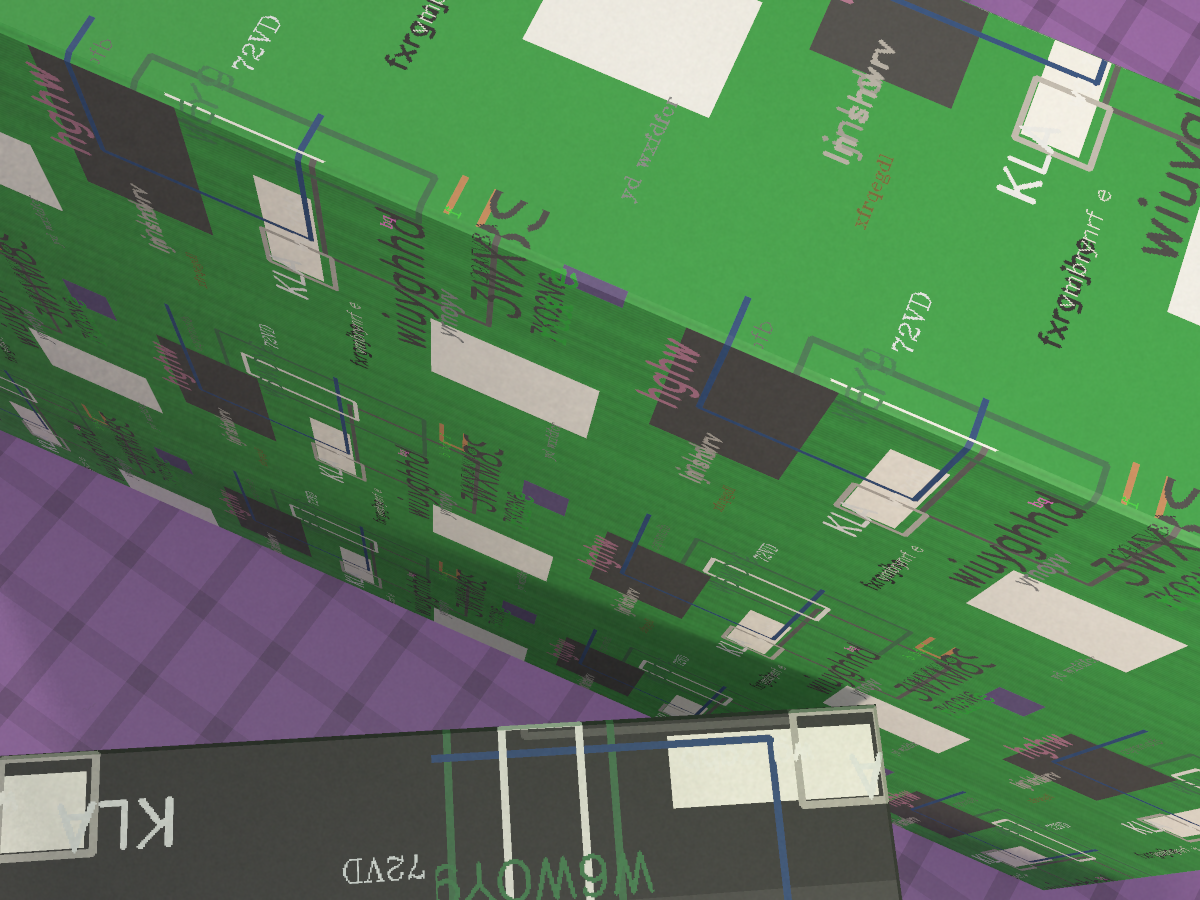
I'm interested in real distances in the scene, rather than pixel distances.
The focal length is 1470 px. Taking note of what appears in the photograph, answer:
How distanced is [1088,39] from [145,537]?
287mm

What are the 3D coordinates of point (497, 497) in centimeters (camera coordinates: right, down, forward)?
(-1.6, 0.8, 23.5)

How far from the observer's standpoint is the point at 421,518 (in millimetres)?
264

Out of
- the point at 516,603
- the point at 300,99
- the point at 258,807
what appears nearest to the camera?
the point at 300,99

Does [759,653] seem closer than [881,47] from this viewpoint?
No

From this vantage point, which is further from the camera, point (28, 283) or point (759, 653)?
point (759, 653)

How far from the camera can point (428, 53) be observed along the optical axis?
0.162 meters

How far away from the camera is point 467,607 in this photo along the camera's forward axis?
31.3 centimetres

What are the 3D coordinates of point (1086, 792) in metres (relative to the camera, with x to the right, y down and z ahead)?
(0.083, 0.058, 0.250)

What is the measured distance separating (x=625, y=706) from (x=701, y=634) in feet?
0.277

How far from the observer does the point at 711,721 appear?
0.243m

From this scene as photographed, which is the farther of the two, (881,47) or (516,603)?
(516,603)

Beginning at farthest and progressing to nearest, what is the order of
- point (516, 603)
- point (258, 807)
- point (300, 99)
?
point (516, 603)
point (258, 807)
point (300, 99)

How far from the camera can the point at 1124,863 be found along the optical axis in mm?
282

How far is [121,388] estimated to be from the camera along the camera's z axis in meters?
0.268

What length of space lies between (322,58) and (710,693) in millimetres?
170

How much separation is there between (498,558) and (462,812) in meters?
0.051

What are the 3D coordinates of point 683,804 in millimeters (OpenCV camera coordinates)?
(14, 57, 239)

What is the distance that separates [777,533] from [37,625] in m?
0.201

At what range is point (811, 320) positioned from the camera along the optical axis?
0.513ft

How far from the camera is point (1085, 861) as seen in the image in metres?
0.293

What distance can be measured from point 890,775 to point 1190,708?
106 mm

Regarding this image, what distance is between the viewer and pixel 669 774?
0.240 metres
